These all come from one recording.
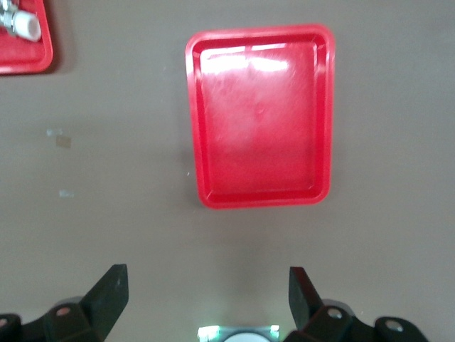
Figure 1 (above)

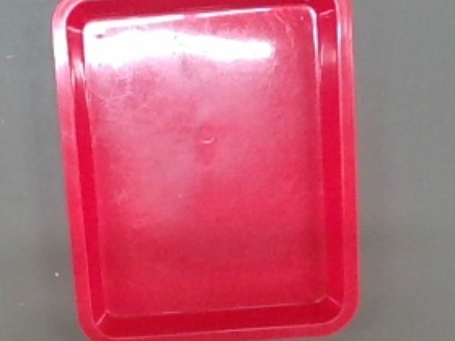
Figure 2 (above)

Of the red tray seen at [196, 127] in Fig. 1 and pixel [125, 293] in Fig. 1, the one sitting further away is the red tray seen at [196, 127] in Fig. 1.
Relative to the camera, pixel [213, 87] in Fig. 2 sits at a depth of 595 mm.
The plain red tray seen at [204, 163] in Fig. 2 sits 600 mm from the camera.
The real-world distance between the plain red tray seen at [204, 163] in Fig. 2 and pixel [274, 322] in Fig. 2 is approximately 164 mm.
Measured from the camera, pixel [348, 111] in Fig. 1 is 536 mm away.
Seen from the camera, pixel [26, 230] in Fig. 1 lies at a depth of 612 mm.
